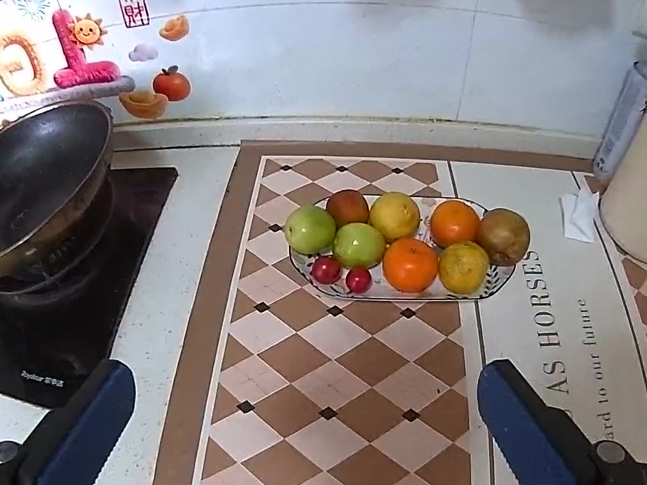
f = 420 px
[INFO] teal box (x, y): Teal box not visible
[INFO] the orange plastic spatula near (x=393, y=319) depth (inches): Not in frame
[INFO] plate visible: Yes
